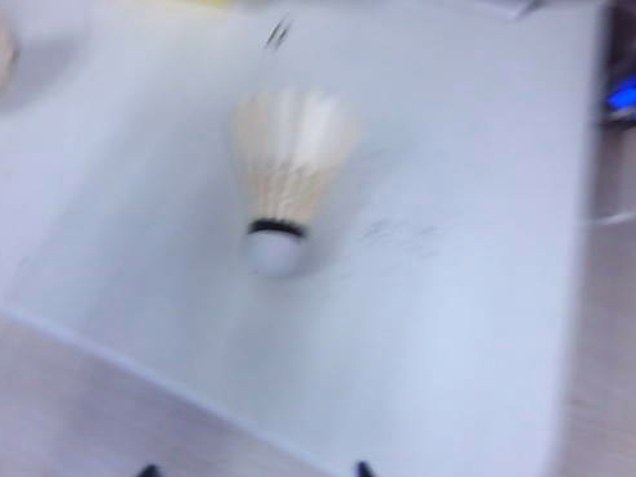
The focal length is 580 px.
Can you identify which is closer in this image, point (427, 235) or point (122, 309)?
point (122, 309)

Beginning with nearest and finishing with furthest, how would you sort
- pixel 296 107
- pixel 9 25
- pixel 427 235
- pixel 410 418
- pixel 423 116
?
pixel 410 418 < pixel 296 107 < pixel 427 235 < pixel 423 116 < pixel 9 25

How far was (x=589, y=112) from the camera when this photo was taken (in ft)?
1.134

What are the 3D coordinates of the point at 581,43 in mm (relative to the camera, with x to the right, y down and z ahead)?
(169, -125, 377)

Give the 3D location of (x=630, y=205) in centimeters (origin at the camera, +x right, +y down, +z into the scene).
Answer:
(18.0, -1.9, 33.9)

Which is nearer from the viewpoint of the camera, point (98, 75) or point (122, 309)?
point (122, 309)

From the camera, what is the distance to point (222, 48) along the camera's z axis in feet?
1.209

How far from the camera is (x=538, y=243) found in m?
0.299

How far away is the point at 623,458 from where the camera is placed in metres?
0.301

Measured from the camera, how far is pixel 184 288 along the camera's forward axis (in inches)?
11.10

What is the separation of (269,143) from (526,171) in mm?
145

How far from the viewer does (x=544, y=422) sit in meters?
0.252

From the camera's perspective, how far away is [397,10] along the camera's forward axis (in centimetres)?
39.1

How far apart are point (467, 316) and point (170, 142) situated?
0.610ft

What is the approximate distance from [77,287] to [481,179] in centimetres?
21.5

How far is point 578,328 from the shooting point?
1.109ft

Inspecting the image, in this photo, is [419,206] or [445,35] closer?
[419,206]

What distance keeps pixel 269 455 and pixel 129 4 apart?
29.6 cm

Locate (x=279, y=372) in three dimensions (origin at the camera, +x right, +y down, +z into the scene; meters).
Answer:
(-0.017, 0.060, 0.262)

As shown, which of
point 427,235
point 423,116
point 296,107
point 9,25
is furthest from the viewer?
point 9,25

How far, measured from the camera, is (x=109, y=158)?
0.321 meters

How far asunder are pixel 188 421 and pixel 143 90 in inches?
7.54

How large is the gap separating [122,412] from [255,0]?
0.265 m
